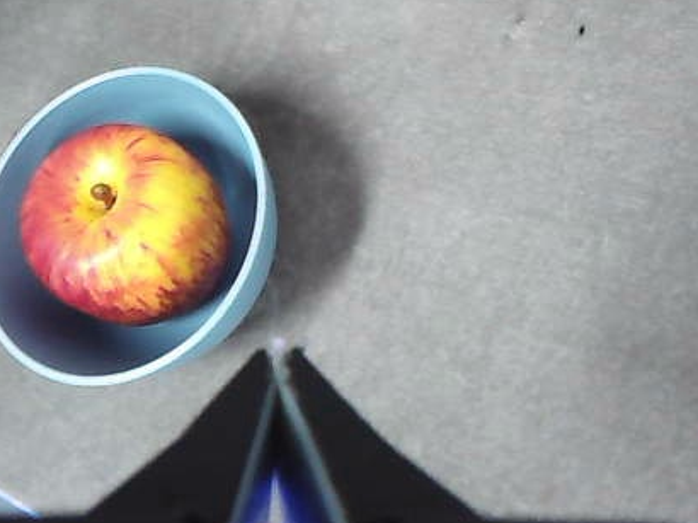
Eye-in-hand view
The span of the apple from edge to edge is 7.8 cm.
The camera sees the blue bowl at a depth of 29.2 cm.
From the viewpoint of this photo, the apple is 26.8 cm away.
